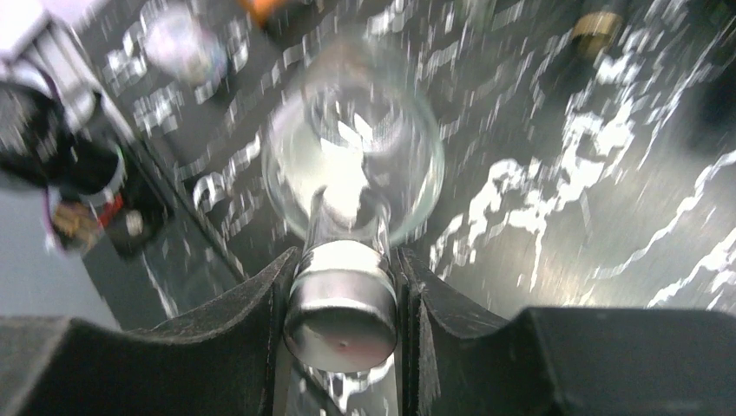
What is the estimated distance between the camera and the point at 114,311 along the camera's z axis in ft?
1.187

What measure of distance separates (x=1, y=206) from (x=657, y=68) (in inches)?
27.37

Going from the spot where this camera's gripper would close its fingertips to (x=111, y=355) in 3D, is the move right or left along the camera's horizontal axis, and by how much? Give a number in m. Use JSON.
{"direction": "left", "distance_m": 0.018}

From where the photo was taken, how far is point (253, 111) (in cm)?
37.1

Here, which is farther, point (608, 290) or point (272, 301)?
point (608, 290)

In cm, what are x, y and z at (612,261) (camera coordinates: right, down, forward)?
(15.8, 3.2, 24.1)

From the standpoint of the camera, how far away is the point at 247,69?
389 millimetres

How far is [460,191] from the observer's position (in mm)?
285

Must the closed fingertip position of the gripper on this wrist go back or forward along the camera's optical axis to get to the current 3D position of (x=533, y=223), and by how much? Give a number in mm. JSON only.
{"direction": "forward", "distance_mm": 113}

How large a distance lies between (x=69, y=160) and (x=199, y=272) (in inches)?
6.08

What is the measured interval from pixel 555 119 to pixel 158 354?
29.6 centimetres

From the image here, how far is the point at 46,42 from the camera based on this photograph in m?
0.530

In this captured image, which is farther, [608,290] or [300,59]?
[300,59]

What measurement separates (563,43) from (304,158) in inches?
9.48

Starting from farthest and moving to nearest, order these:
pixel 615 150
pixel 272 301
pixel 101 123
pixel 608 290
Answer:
1. pixel 101 123
2. pixel 615 150
3. pixel 608 290
4. pixel 272 301

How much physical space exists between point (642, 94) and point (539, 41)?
0.085 m

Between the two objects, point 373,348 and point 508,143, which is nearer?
point 373,348

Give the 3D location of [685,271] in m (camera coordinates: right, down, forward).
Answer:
(0.194, 0.037, 0.228)

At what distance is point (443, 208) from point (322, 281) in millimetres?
194

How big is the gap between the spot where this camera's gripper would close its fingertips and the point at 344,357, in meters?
0.047

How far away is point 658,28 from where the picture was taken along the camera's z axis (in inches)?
10.63

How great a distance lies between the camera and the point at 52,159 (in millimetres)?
316

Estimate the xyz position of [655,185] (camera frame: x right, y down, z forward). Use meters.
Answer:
(0.189, -0.017, 0.244)

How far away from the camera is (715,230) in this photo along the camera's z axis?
228 mm

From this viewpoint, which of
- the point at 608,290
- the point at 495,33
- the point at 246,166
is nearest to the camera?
the point at 608,290

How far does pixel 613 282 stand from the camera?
9.37 inches

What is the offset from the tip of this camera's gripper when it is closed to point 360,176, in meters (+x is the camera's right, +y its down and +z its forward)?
(0.004, -0.034, 0.021)
